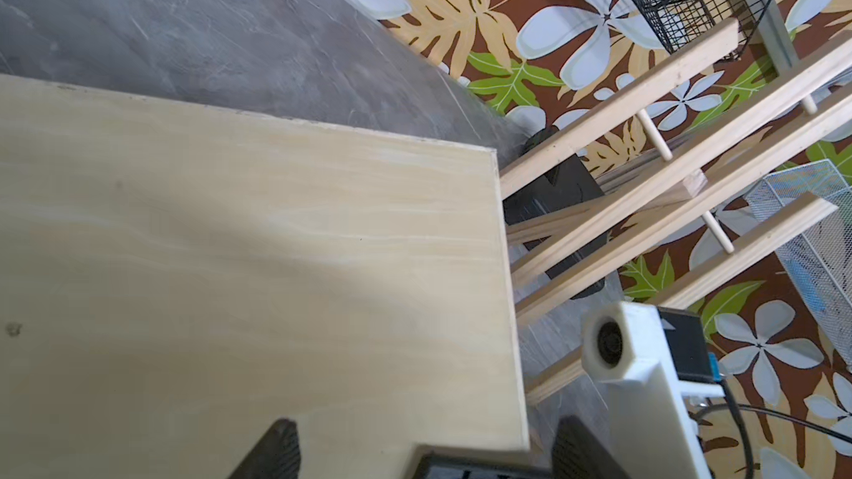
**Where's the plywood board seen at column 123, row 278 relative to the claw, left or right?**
Left.

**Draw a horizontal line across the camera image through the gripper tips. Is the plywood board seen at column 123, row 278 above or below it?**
Above.

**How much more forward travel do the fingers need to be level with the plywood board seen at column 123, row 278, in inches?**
2.2 in.

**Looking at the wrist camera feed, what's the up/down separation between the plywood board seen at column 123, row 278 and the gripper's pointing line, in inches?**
0.1 in up.

